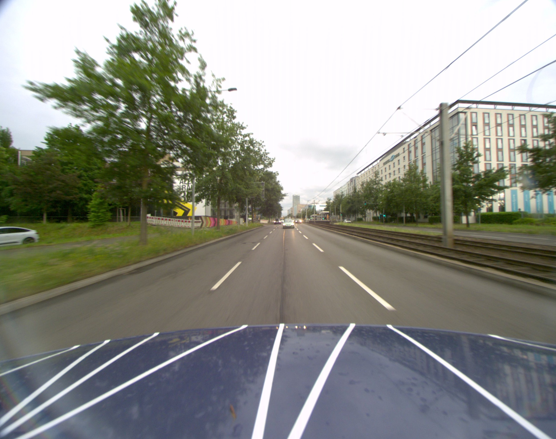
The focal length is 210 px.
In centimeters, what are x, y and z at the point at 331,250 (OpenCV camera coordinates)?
(267, 153, 1027)

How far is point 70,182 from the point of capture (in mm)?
20912

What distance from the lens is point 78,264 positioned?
6.28m

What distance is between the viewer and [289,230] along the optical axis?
25.9m

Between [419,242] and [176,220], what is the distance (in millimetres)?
25025

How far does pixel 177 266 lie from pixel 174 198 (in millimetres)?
3369

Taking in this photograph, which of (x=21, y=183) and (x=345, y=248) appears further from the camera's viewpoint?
(x=21, y=183)

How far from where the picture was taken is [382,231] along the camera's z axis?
23107 mm

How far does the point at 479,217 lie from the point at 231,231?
49225 mm

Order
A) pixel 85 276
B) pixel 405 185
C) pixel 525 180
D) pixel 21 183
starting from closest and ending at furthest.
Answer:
1. pixel 85 276
2. pixel 525 180
3. pixel 21 183
4. pixel 405 185

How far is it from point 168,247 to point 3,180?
2680cm

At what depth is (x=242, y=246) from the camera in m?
12.8

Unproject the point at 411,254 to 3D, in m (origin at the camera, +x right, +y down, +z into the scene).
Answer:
(5.91, 1.53, 9.09)

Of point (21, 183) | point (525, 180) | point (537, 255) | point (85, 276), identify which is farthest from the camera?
point (21, 183)

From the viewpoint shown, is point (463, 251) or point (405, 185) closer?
point (463, 251)

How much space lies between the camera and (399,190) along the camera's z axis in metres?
40.8

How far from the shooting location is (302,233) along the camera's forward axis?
2184cm

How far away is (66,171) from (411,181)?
50797 mm

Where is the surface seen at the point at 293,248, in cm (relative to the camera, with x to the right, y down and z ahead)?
(87, 158, 1145)

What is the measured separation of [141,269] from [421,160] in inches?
2596

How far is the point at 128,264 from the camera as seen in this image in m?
7.22

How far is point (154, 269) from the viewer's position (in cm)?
730

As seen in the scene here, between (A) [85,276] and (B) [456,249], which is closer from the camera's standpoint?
(A) [85,276]
